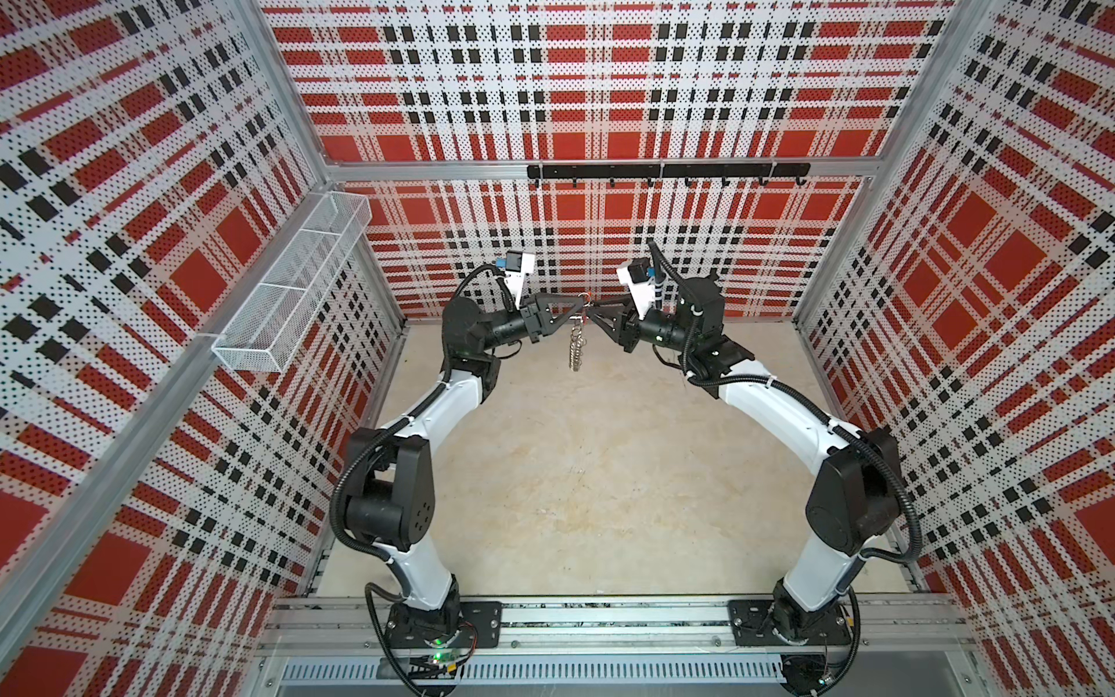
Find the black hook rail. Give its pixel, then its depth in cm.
(613, 171), 91.0 cm
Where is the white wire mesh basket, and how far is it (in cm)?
(343, 216), 93.7 cm
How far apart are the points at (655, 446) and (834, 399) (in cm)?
50.9
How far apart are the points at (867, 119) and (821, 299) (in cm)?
45.7
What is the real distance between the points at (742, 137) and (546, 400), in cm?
73.1
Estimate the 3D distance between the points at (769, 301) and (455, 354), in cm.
94.2
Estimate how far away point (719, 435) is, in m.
1.006
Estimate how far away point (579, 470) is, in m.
0.946
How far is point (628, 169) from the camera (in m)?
0.895
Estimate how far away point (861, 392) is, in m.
1.024
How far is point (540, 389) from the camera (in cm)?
108.7
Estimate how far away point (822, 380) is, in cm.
116.9
